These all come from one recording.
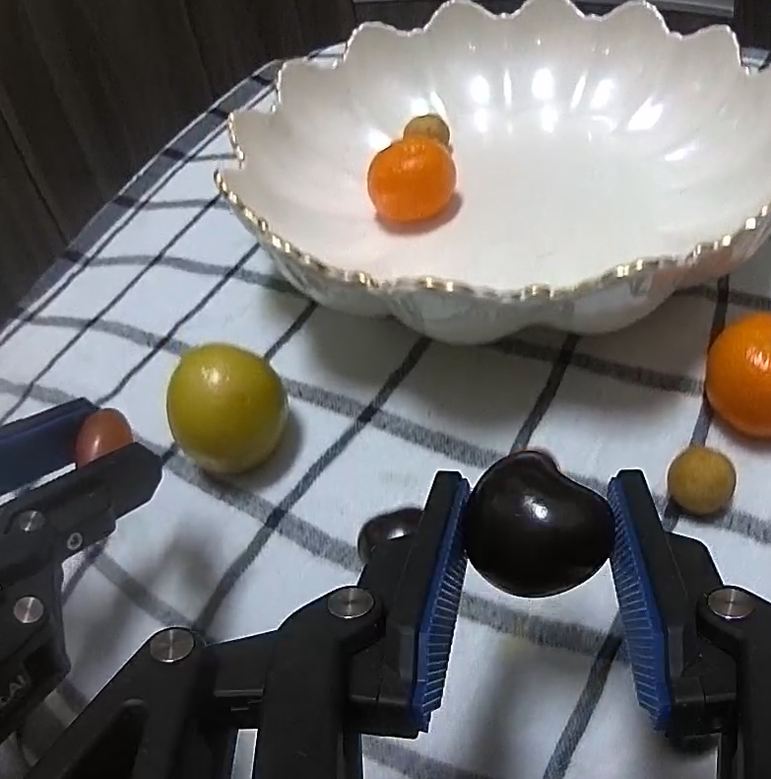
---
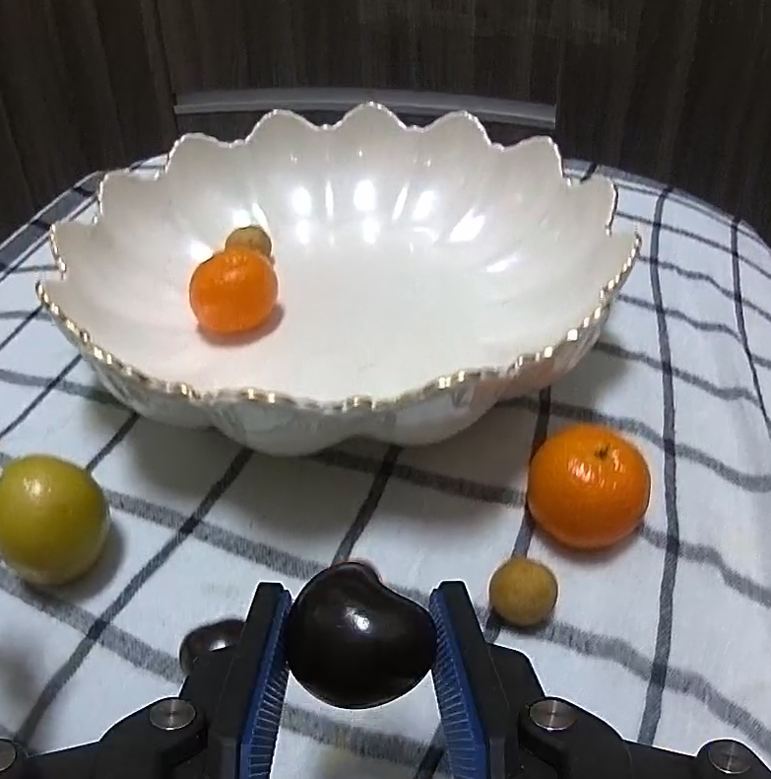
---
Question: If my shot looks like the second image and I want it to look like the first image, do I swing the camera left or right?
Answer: left

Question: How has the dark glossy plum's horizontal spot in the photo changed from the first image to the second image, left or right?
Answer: left

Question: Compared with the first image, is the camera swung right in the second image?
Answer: yes

